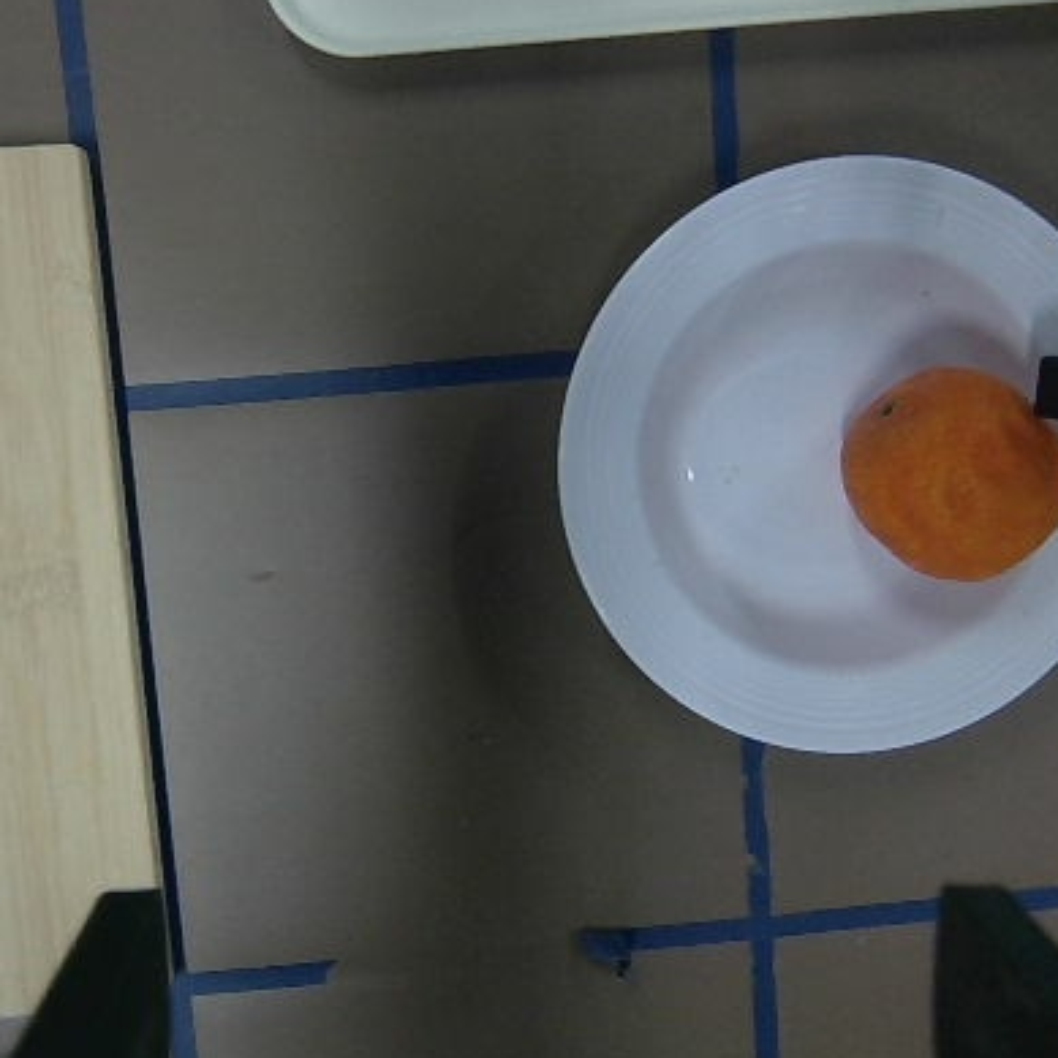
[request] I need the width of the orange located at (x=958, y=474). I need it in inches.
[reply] It measures about 3 inches.
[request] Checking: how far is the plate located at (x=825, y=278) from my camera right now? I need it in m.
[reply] Somewhere near 0.47 metres.
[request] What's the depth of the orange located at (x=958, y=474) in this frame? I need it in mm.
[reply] Roughly 430 millimetres.
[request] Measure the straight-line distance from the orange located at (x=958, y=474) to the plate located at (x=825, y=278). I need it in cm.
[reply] Around 9 centimetres, point to point.
